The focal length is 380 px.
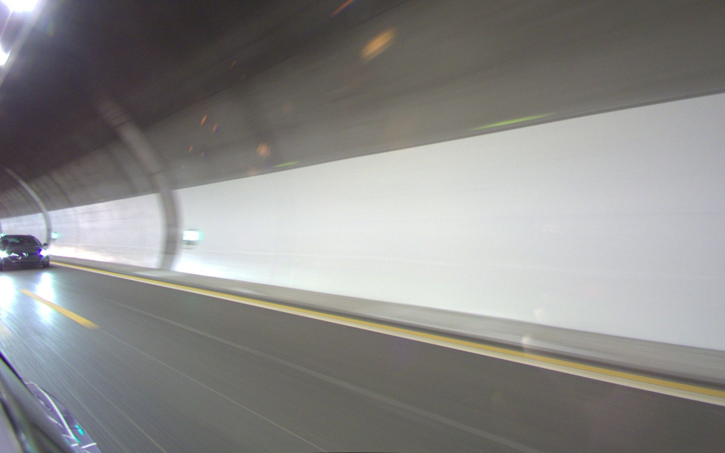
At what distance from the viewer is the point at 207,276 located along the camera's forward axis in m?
12.4

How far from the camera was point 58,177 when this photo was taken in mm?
21433

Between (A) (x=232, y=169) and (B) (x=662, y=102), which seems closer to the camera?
(B) (x=662, y=102)

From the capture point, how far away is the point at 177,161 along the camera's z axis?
1292 cm

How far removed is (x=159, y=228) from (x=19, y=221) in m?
28.5

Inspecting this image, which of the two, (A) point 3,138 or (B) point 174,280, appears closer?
(B) point 174,280

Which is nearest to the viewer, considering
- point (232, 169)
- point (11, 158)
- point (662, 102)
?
point (662, 102)

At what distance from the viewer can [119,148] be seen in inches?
589

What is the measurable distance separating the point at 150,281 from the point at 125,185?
743 centimetres

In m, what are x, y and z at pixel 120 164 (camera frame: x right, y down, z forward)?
(-9.93, -2.48, 15.81)

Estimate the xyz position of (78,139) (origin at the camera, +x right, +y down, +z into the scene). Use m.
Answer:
(-12.09, -3.61, 16.34)

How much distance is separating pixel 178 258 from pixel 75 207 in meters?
13.3

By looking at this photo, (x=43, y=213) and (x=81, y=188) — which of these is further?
(x=43, y=213)

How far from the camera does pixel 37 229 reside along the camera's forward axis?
29964 millimetres

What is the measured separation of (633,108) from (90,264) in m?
21.7

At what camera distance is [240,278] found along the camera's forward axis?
1107cm

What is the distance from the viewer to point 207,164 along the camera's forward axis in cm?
1197

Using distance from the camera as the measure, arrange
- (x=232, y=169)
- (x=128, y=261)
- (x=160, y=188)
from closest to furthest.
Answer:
(x=232, y=169) < (x=160, y=188) < (x=128, y=261)

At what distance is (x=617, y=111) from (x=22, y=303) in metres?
11.5

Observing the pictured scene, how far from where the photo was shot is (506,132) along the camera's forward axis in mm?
6093

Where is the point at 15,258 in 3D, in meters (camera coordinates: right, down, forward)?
(-15.38, 1.44, 16.98)

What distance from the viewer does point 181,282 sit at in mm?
10973

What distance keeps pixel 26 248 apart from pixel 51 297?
12014 millimetres
